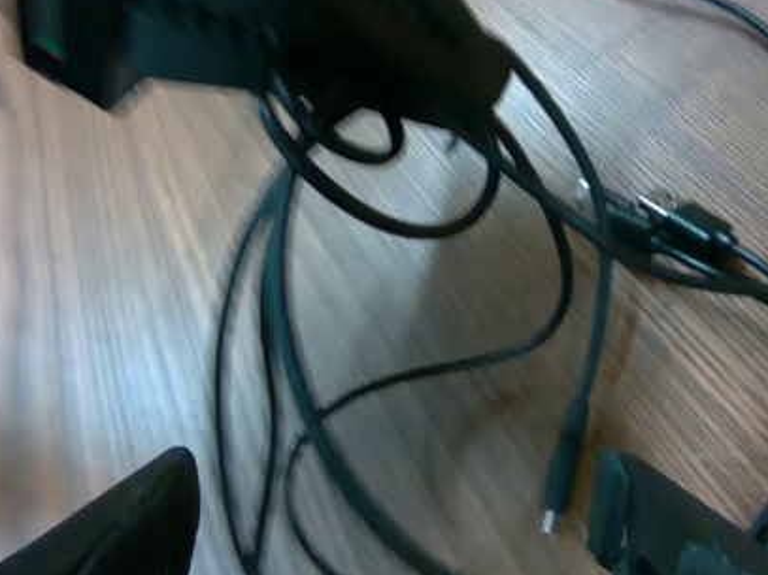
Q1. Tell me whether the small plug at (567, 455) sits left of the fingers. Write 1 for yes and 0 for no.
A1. 0

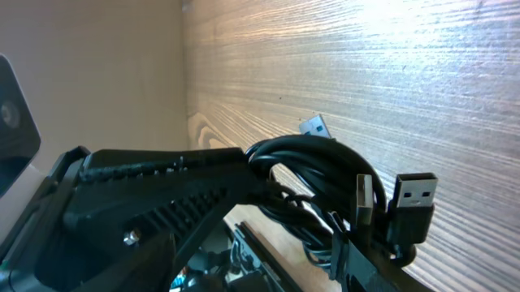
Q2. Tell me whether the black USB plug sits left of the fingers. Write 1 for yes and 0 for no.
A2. 0

